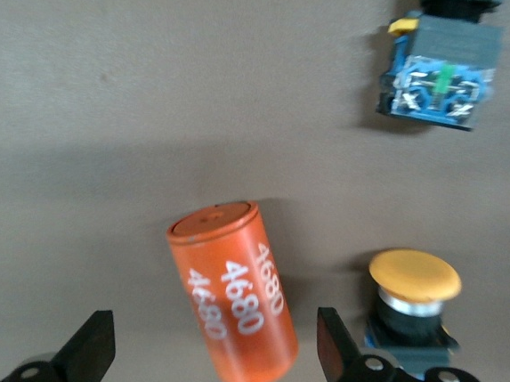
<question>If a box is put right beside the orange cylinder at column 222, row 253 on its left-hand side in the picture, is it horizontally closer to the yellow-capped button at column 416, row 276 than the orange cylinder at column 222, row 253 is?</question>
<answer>No</answer>
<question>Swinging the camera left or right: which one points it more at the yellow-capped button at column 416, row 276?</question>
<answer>Right</answer>
